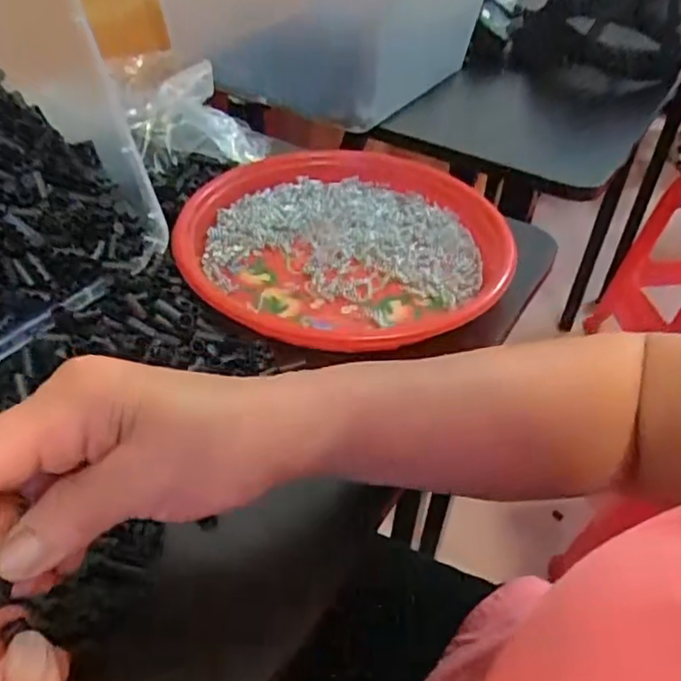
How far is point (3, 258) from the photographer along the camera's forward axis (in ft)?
1.248

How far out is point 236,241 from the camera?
1.611 feet

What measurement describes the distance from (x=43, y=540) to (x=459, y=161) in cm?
50.3

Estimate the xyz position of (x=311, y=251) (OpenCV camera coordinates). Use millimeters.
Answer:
(-22, -65, 482)

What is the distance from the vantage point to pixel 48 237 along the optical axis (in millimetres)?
397

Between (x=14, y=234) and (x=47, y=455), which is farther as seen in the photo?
(x=14, y=234)

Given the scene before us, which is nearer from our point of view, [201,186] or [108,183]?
[108,183]

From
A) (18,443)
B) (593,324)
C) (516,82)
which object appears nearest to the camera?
(18,443)

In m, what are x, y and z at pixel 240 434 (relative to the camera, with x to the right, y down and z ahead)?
(-0.036, 0.034, 0.234)

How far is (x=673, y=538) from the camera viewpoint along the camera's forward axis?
0.238 m

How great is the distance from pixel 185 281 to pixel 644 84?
0.799 metres

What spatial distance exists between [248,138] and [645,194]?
1.199m

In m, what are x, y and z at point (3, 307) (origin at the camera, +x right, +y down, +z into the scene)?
(-0.193, -0.019, 0.378)

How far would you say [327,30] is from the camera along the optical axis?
664 millimetres

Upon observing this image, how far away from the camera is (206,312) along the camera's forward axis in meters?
0.410

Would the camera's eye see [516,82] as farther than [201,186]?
Yes

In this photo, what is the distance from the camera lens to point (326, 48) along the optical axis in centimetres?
71.7

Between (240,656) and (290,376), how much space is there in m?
0.341

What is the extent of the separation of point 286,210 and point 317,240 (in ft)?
0.153

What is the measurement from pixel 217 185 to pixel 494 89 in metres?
0.458

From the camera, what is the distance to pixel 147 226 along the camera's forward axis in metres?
0.438

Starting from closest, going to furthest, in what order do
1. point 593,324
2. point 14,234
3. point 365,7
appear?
point 14,234
point 365,7
point 593,324

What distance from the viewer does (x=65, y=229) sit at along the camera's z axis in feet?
1.325
